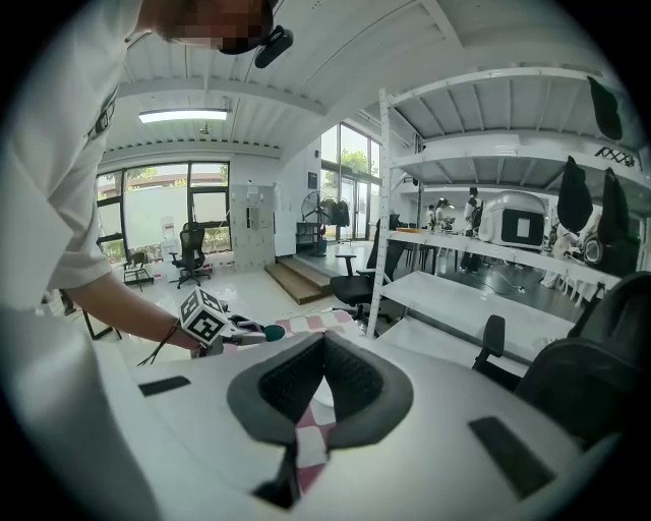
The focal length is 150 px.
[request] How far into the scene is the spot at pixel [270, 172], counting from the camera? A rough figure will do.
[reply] 3.2m
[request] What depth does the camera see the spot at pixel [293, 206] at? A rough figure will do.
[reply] 3.6m
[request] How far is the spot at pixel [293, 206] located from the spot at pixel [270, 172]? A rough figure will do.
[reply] 1.0m
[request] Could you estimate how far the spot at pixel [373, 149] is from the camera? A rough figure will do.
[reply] 5.2m
